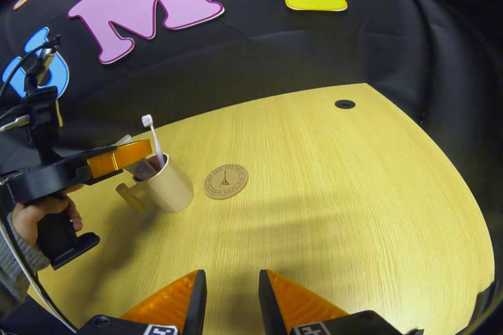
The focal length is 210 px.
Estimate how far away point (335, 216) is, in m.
0.26
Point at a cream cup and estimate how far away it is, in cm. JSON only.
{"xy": [166, 186], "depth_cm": 36.0}
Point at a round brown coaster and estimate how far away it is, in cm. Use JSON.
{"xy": [226, 181], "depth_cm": 39.7}
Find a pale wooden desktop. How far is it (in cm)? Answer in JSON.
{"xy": [331, 203], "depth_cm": 28.2}
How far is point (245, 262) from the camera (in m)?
0.27
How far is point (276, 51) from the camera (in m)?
0.45
